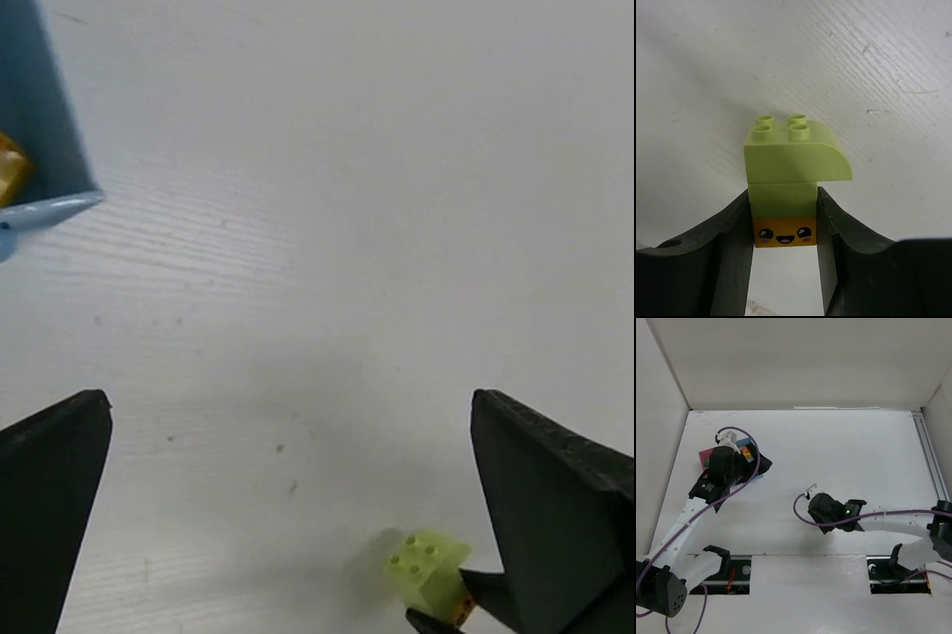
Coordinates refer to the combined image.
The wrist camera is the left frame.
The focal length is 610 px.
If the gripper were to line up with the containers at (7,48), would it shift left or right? left
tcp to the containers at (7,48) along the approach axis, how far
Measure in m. 0.178 m
